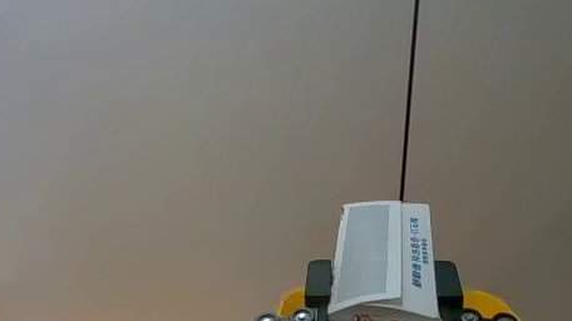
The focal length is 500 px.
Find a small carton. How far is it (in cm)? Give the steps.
Pixel: (381, 309)
Opposite edges: (331, 291), (435, 291)
Span in the image = 435 - 331 = 104 px
Real span: about 3.3 cm
Distance from the camera = focal length * real span / span in the image = 500 * 3.3 / 104 = 15.9 cm
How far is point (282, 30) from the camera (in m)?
0.44
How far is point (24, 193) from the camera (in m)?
0.46
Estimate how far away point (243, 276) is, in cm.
48.7
